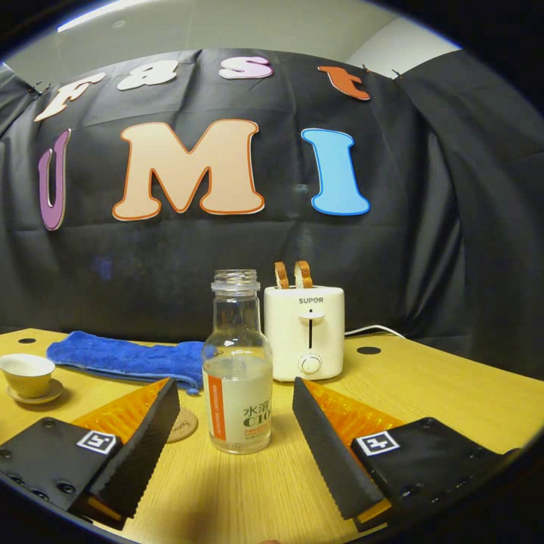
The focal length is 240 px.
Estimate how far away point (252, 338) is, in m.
0.203
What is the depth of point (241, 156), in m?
0.582
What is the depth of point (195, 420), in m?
0.260
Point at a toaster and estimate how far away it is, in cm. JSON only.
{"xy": [301, 310], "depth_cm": 36.2}
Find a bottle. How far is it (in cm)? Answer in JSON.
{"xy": [237, 353], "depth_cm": 19.3}
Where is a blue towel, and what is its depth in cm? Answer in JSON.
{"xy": [109, 357], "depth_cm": 36.3}
